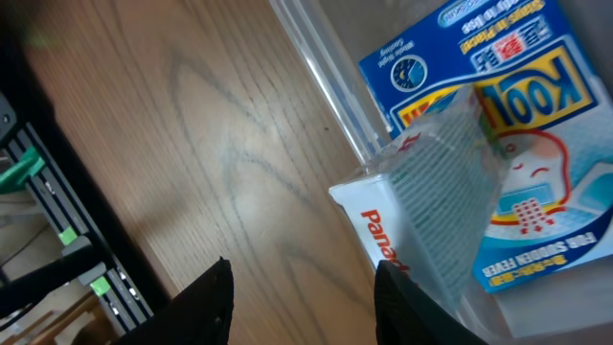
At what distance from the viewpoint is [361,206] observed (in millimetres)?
100

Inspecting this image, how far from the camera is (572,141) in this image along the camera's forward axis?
0.17 metres

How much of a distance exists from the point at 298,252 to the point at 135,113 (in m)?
0.20

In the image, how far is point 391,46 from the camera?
18.6 centimetres

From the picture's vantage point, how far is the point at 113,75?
289 mm

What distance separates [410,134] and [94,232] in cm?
33.1

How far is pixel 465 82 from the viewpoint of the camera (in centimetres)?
17.9

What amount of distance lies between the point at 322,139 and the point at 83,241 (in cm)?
27.0

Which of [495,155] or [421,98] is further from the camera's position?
[421,98]

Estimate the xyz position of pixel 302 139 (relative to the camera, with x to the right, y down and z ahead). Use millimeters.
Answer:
(-1, -25, 249)

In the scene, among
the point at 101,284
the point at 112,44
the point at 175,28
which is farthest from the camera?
the point at 101,284

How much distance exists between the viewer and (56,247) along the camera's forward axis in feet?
1.13

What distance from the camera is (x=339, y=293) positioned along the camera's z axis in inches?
10.59

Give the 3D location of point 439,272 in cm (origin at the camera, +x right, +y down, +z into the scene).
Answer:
(4.1, 3.1, 9.5)

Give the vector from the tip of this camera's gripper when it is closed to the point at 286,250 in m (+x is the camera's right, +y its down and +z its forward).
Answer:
(-0.015, 0.035, 0.181)

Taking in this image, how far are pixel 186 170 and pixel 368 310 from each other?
0.20 metres

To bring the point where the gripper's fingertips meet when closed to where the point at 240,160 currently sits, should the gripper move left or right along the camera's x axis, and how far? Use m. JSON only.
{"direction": "left", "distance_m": 0.054}

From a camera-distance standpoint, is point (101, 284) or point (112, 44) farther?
point (101, 284)

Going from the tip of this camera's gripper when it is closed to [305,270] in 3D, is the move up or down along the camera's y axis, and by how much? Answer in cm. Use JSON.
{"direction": "down", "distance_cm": 5.3}

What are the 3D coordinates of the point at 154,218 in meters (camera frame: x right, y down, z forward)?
(-0.150, 0.047, 0.312)

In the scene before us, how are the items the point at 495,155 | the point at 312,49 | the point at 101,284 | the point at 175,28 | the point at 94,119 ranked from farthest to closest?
1. the point at 101,284
2. the point at 94,119
3. the point at 175,28
4. the point at 312,49
5. the point at 495,155

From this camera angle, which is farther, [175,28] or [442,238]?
[175,28]

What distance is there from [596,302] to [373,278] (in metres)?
0.14

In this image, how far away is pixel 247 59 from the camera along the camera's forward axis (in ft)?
0.81

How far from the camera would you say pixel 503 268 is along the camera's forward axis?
19.5cm

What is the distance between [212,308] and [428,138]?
9.2cm

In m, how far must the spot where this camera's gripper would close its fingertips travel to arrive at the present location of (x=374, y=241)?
0.03
